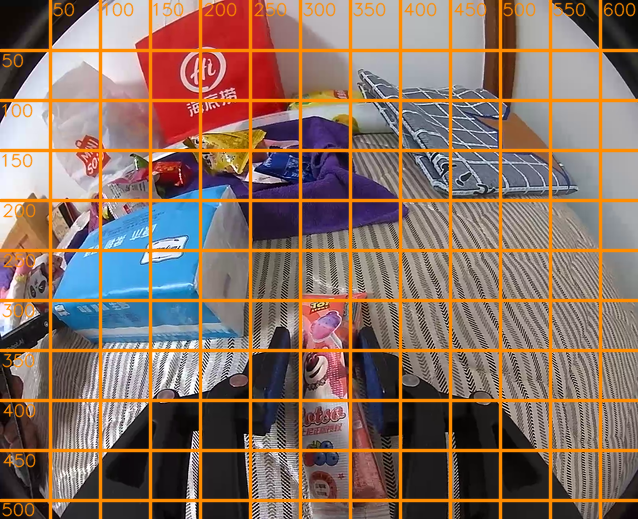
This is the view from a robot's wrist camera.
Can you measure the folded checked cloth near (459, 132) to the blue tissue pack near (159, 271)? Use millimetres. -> 338
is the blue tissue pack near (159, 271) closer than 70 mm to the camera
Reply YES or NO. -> NO
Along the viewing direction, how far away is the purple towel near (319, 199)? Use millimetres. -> 166
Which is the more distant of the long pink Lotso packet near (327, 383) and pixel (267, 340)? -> pixel (267, 340)
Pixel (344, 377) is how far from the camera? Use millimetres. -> 92
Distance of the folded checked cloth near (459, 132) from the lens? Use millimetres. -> 243
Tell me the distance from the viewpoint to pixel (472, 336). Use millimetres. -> 118
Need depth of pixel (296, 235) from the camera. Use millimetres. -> 184
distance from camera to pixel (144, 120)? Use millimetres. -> 316
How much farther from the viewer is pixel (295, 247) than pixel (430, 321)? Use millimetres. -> 47
